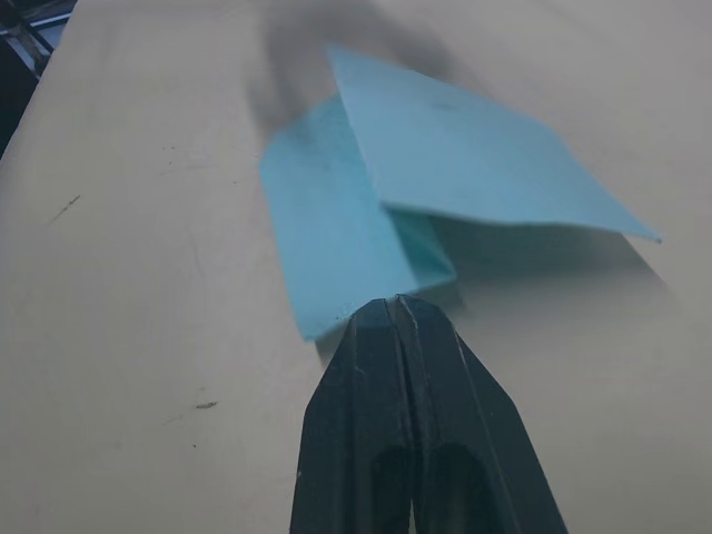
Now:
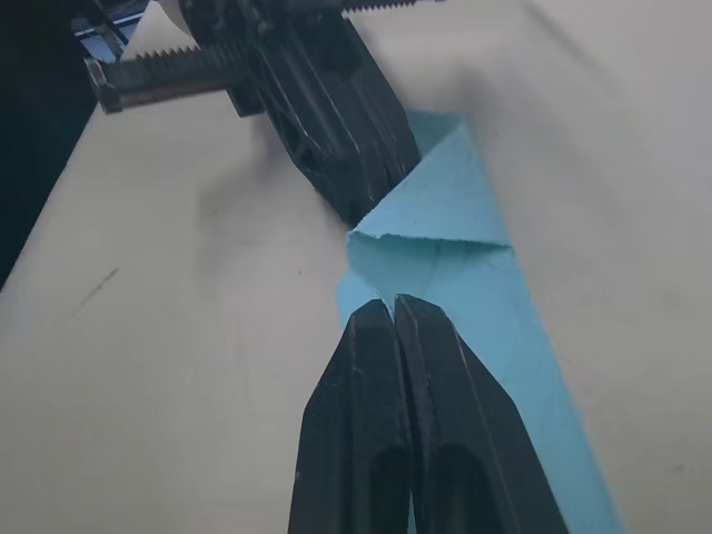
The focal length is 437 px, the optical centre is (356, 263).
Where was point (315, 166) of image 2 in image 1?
moved
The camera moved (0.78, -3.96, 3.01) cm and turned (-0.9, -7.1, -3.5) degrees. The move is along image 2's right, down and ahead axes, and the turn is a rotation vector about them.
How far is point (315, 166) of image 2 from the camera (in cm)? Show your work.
In image 1: it moved, so can't triangulate
Depth by eye ≈ 11.7 cm
